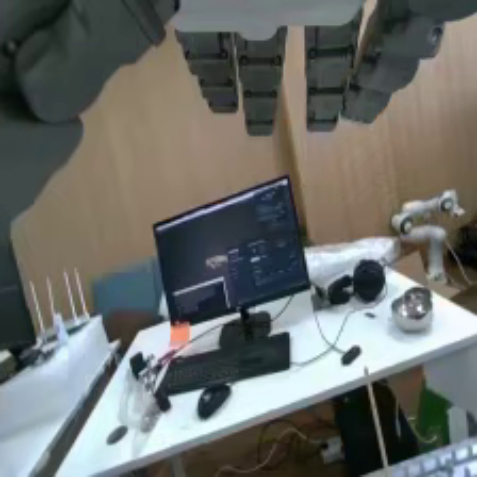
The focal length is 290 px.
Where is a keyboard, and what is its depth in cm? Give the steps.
Position in the image: (269, 354)
Endpoints: (165, 379), (288, 351)
Span in the image = sqrt((288 - 165)^2 + (379 - 351)^2) = 126 px
True span ≈ 42.6 cm
Depth = focal length * true span / span in the image = 290 * 42.6 / 126 = 98.0 cm
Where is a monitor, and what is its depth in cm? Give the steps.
Position in the image: (243, 250)
Endpoints: (162, 278), (302, 250)
Span in the image = sqrt((302 - 162)^2 + (278 - 250)^2) = 143 px
True span ≈ 54.6 cm
Depth = focal length * true span / span in the image = 290 * 54.6 / 143 = 110.7 cm
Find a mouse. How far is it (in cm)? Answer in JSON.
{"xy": [211, 399], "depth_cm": 81.6}
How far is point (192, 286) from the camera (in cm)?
113.3
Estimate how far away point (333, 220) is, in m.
2.688
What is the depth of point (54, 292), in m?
2.875
